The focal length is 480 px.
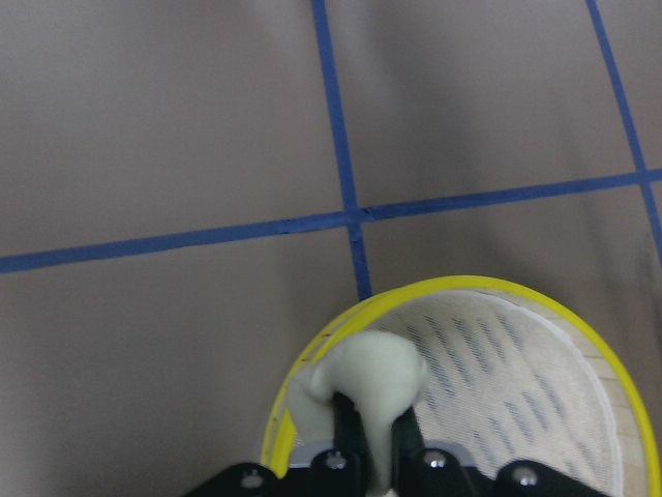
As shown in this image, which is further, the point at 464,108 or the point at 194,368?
the point at 464,108

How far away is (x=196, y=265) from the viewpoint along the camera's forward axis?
298 mm

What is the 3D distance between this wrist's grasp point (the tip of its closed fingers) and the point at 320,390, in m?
0.020

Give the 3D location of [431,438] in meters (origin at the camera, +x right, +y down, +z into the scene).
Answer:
(0.057, 0.112, 0.281)

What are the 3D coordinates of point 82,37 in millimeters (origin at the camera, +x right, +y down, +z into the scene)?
(-165, -136, 310)

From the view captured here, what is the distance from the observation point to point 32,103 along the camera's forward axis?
0.296 meters

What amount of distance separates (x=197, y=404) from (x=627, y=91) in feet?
1.334

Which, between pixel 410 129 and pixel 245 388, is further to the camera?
pixel 410 129

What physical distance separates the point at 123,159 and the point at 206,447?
0.600 ft

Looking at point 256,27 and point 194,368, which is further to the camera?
point 256,27

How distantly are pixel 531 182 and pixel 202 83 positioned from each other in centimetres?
24.6

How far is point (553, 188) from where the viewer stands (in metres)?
0.361

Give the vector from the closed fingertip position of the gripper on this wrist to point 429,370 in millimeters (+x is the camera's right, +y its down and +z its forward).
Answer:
(44, 14, 122)

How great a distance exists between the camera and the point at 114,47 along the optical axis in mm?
313

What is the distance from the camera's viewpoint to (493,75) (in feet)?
1.211

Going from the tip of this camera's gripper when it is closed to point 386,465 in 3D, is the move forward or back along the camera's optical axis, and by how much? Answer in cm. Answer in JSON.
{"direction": "back", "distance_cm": 2.5}

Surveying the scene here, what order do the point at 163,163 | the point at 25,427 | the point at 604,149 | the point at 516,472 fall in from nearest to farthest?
the point at 516,472, the point at 25,427, the point at 163,163, the point at 604,149

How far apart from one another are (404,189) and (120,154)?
0.188m

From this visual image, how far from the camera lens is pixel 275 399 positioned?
0.947 ft

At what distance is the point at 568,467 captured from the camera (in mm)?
282

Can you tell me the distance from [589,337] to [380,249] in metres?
0.136

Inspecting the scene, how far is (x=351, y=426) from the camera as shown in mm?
135

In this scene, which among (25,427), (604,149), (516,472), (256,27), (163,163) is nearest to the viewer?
(516,472)

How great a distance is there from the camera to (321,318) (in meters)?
0.308

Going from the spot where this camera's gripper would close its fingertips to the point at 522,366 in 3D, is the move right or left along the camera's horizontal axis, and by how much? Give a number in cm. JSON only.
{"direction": "right", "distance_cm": 10.1}

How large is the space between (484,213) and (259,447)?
0.219m

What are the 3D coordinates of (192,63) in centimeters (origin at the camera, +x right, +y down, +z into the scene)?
(-9.6, -12.4, 32.2)
